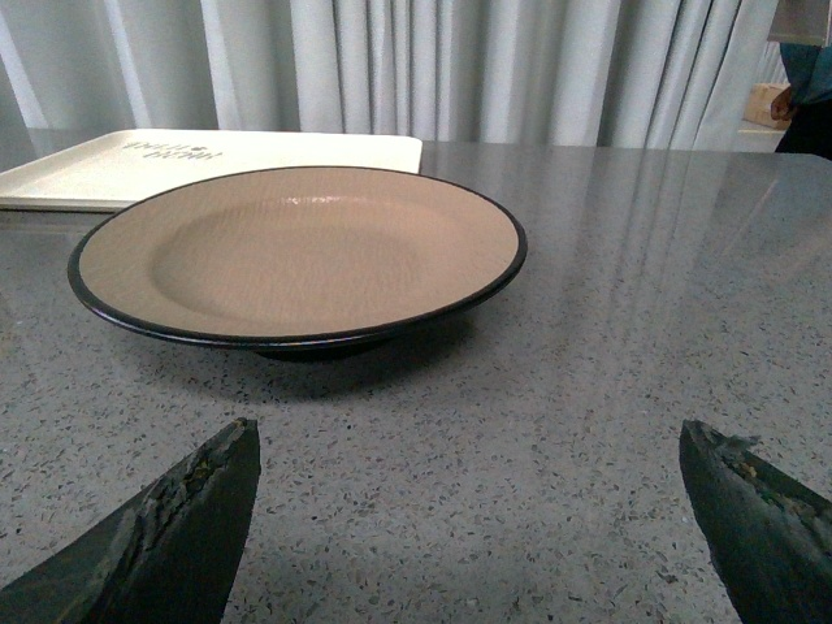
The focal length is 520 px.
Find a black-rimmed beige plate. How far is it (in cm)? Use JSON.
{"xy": [306, 251], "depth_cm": 31.1}
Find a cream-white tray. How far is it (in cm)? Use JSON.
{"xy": [183, 161], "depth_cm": 57.4}
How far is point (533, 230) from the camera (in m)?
0.41
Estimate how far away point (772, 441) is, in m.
0.21
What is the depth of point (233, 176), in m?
0.33
